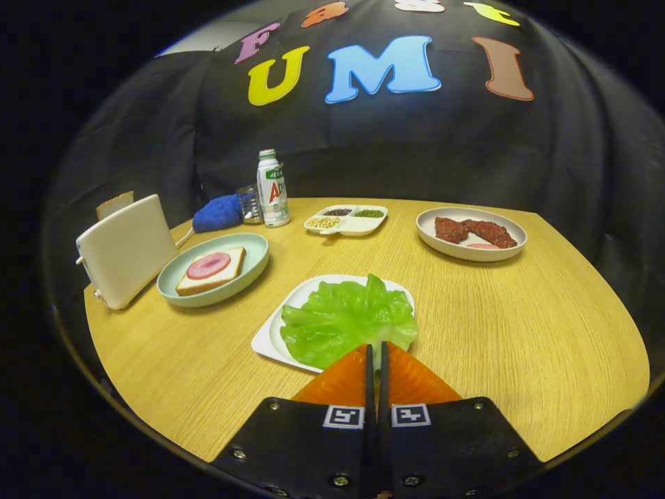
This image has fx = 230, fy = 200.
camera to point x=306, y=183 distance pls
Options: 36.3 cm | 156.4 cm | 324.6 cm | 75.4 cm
75.4 cm
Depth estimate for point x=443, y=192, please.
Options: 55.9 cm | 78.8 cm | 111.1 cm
55.9 cm
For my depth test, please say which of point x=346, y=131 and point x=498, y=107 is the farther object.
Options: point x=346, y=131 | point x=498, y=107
point x=346, y=131
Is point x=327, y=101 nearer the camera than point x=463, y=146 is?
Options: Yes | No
No
